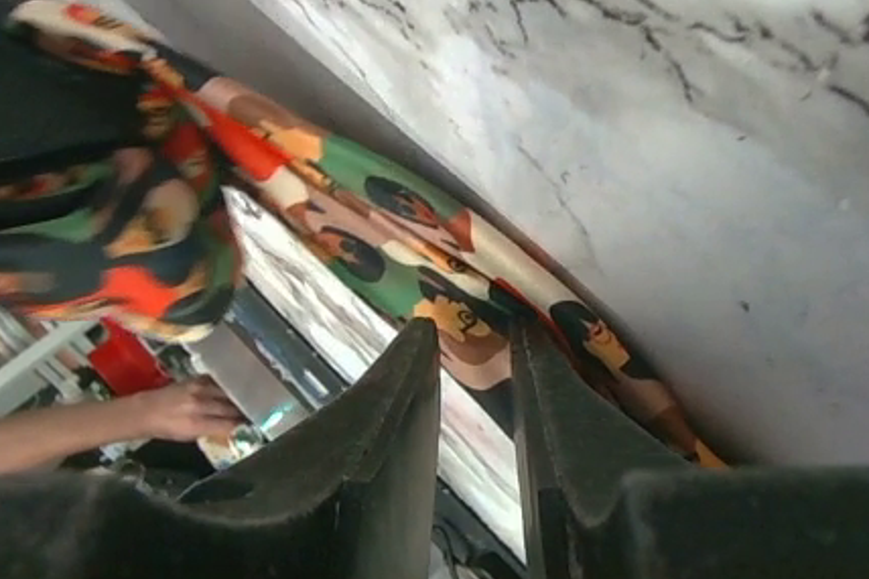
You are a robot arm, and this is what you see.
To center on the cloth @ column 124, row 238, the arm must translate left.
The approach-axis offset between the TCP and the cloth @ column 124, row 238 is 1.1 cm.
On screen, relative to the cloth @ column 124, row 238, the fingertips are lower.
